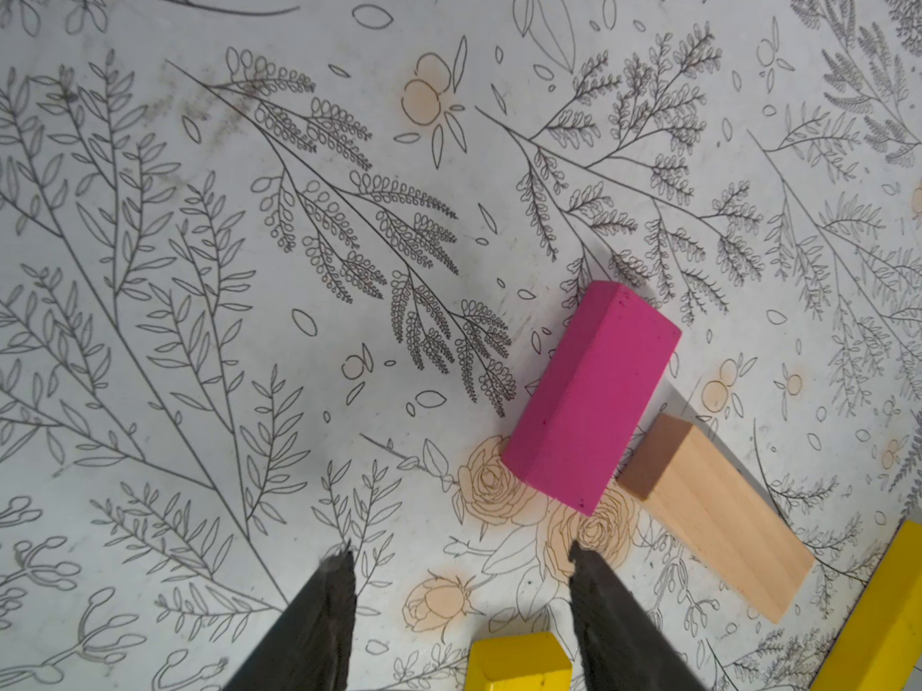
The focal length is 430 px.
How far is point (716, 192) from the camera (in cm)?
14.7
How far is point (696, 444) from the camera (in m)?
0.140
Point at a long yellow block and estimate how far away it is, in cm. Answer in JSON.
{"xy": [902, 604], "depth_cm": 19.2}
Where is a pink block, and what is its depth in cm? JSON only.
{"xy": [602, 377], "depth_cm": 12.4}
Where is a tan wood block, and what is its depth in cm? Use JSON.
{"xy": [682, 477], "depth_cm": 13.9}
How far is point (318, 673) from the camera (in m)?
0.078
